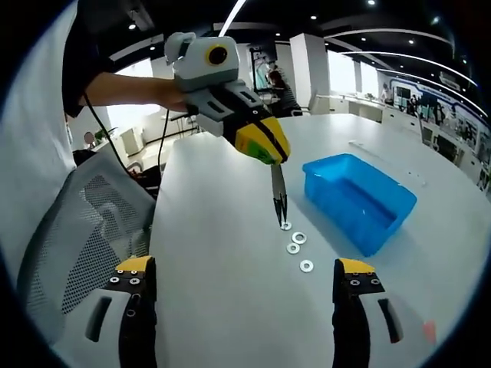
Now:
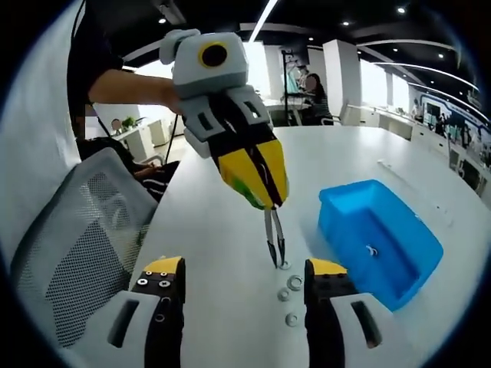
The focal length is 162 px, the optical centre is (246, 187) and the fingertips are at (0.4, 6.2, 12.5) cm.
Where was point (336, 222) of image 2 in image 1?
[320, 187]
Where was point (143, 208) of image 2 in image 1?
[142, 207]
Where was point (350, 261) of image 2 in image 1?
[337, 217]
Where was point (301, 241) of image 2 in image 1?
[294, 206]
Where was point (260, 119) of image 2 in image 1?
[256, 103]
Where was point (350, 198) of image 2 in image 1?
[329, 169]
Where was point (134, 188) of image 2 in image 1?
[132, 187]
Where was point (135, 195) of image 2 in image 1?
[133, 195]
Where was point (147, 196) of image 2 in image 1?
[145, 194]
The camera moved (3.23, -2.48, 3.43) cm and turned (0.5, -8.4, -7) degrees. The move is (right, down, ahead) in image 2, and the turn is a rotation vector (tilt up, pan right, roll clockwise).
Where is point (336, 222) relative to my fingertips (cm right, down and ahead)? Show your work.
Same point in image 1: (320, 187)
Lens distortion: too large to triangulate
Depth by eye ≈ 15.8 cm
Right of the camera ≈ 10.0 cm
Down from the camera ≈ 3.9 cm
Offset = (right, down, depth) − fingertips = (10.0, 3.9, 15.8) − (0.4, 6.2, 12.5) = (9.6, -2.3, 3.3) cm
Between the fingers? no
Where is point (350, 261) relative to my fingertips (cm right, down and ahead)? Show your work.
Same point in image 1: (337, 217)
Lens distortion: too large to triangulate
Depth by eye ≈ 13.3 cm
Right of the camera ≈ 11.0 cm
Down from the camera ≈ 7.8 cm
Offset = (right, down, depth) − fingertips = (11.0, 7.8, 13.3) − (0.4, 6.2, 12.5) = (10.6, 1.6, 0.8) cm
Between the fingers? no
